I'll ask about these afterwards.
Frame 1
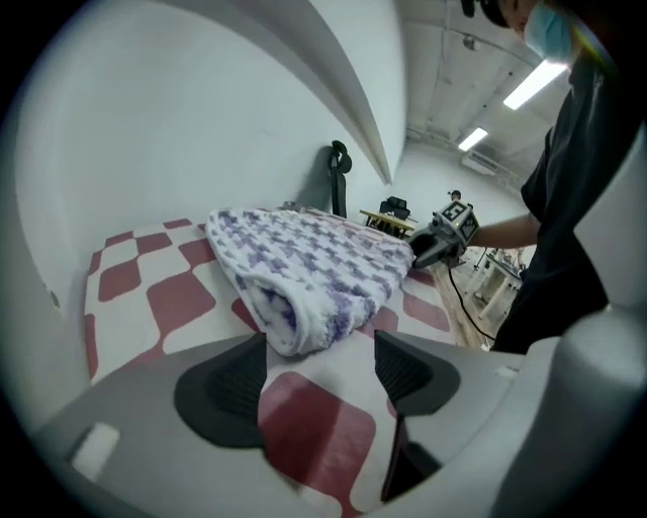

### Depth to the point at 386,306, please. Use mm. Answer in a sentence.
Seen from the camera, the point at 386,306 lies at a depth of 204 mm.

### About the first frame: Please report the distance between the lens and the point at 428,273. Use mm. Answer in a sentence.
The z-distance from the camera to the point at 428,273 is 351 mm.

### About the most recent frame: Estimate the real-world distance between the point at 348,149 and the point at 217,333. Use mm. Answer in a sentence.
The estimated distance from the point at 217,333 to the point at 348,149 is 1372 mm.

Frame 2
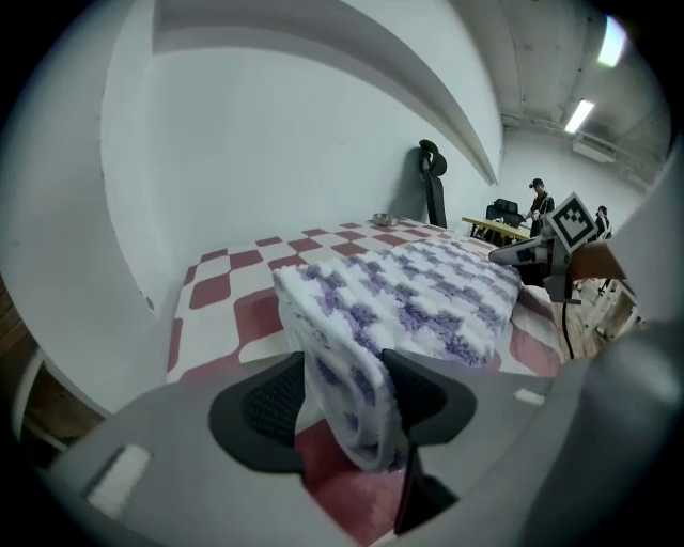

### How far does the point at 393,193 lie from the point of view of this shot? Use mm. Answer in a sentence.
The camera is separated from the point at 393,193 by 730 mm.

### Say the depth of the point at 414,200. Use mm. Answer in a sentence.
Along the camera's viewing axis, the point at 414,200 is 856 mm out.

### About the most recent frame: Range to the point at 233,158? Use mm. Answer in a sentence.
From the look of it, the point at 233,158 is 309 mm from the camera.

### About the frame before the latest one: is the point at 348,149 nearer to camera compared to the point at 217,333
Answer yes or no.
No.

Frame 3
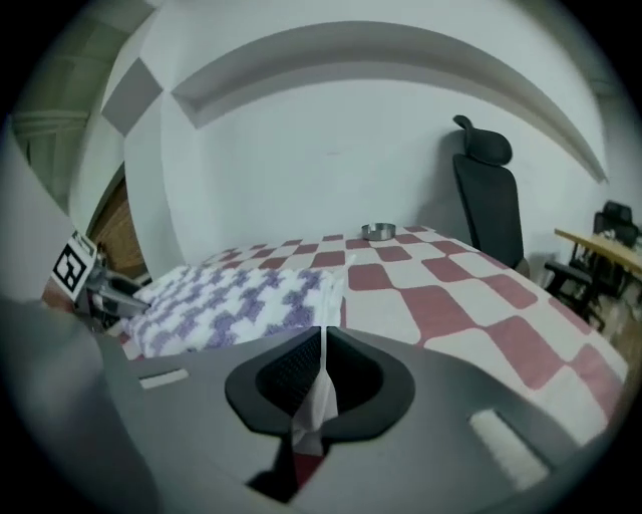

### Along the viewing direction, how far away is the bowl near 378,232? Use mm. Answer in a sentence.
From the viewpoint of this photo, the bowl near 378,232 is 394 mm away.

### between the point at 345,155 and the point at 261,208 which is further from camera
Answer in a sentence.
Of the point at 345,155 and the point at 261,208, the one with the larger depth is the point at 261,208.

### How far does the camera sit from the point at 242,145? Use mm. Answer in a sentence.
Seen from the camera, the point at 242,145 lies at a depth of 473 mm.

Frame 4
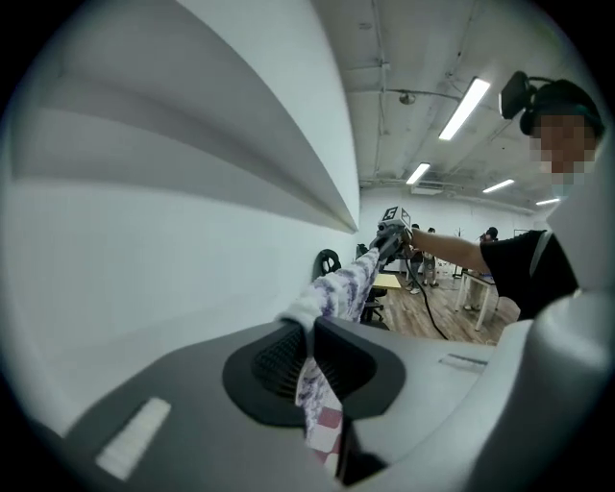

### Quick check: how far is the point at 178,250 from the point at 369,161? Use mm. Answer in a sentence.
The estimated distance from the point at 369,161 to the point at 178,250 is 3822 mm.

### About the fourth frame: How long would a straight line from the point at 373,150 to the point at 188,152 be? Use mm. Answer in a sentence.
A straight line from the point at 373,150 to the point at 188,152 would be 3372 mm long.

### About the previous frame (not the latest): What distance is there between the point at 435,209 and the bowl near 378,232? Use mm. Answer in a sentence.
From the point at 435,209 to the bowl near 378,232 it is 328 mm.

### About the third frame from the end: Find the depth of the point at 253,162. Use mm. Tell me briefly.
The depth at the point at 253,162 is 344 mm.

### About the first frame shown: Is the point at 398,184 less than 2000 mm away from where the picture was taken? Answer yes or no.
No.

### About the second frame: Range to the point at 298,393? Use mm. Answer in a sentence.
Relative to the camera, the point at 298,393 sits at a depth of 80 mm.

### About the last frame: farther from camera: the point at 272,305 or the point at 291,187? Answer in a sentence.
Seen from the camera, of the point at 272,305 and the point at 291,187 the further one is the point at 291,187.

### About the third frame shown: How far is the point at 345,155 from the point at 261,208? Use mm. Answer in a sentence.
From the point at 345,155 to the point at 261,208 it is 369 mm.

